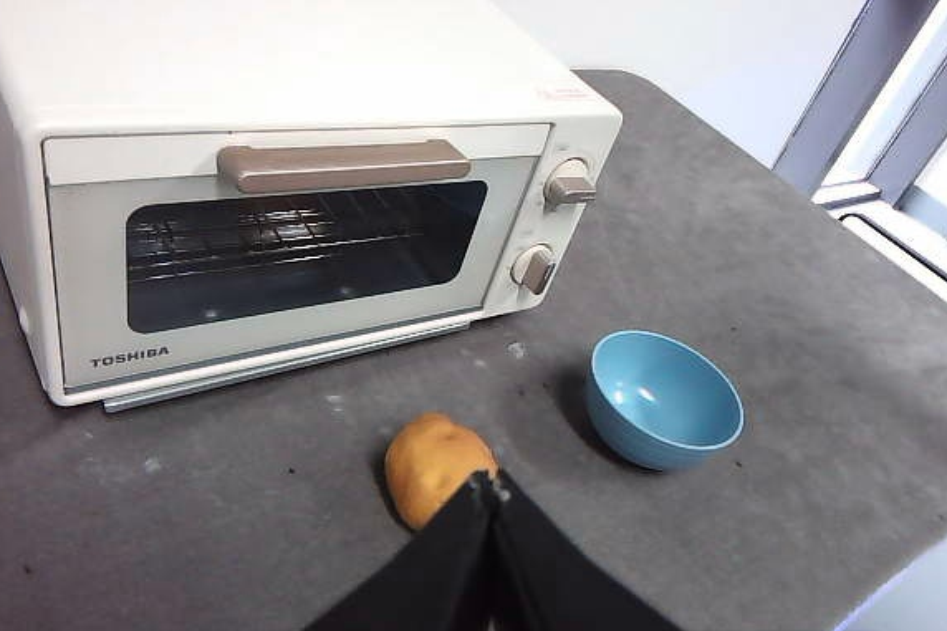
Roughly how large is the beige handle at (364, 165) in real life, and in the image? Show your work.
True size ≈ 13.5 cm
Opposite edges: (219, 170), (469, 162)
Apparent size = √((469 − 219)² + (170 − 162)²) = 250 px
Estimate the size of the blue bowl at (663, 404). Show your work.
True size ≈ 11.3 cm
Opposite edges: (590, 369), (732, 440)
Apparent size = √((732 − 590)² + (440 − 369)²) = 159 px
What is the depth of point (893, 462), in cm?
66.7
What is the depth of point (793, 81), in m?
1.601
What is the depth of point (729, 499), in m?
0.575
